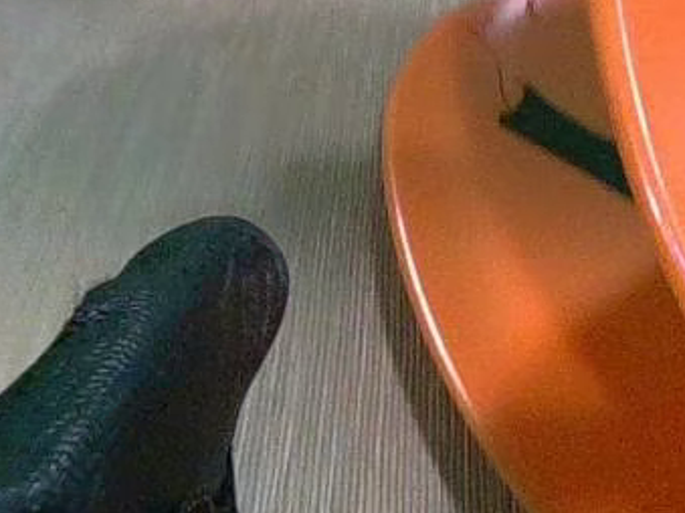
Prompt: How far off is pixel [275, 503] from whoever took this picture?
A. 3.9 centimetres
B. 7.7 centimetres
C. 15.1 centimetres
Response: C

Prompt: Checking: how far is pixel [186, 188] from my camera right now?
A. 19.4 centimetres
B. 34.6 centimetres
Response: A

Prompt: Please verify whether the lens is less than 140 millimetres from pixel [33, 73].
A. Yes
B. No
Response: B

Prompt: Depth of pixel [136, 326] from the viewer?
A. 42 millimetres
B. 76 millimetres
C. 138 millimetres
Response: B

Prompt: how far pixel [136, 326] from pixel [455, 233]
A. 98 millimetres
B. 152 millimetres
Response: A

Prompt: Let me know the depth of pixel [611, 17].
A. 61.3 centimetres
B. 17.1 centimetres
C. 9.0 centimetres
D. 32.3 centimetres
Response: C

